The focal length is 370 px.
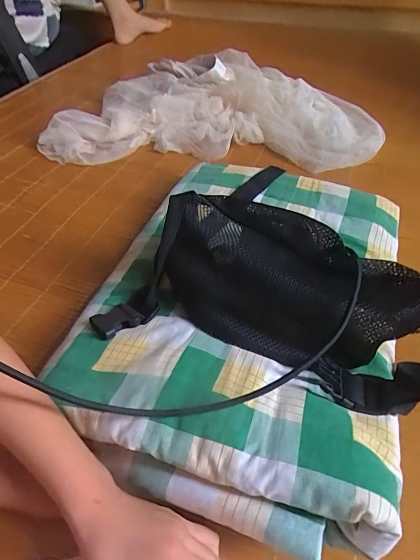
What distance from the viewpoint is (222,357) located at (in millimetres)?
354

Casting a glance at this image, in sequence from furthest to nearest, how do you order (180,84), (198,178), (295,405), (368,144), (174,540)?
(180,84) → (368,144) → (198,178) → (295,405) → (174,540)

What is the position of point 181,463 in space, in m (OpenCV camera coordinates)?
(-0.021, 0.139, 0.278)

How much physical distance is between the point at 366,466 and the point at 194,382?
0.483ft

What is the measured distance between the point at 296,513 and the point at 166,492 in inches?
3.94

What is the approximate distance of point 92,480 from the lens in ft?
0.884

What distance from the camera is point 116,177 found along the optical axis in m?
0.740

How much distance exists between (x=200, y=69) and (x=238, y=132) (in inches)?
10.53

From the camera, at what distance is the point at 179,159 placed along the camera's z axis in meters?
0.805

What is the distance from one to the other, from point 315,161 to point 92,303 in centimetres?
54.6

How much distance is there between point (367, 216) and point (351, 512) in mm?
403

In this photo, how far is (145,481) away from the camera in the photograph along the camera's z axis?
297 mm

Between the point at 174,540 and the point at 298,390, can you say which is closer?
the point at 174,540

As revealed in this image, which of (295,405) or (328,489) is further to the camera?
(295,405)

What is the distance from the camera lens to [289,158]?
30.71 inches

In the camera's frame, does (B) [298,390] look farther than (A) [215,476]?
Yes

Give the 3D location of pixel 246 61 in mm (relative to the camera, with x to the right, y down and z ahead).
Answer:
(106, -631, 1053)

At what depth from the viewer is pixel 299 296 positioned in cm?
36.2

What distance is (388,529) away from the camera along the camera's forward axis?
0.242 m

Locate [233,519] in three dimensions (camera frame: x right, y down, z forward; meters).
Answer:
(0.017, 0.178, 0.271)

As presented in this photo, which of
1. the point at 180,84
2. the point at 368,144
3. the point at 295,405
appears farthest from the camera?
the point at 180,84

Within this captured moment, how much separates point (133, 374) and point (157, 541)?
13.3 centimetres

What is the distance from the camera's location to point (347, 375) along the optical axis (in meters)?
0.348
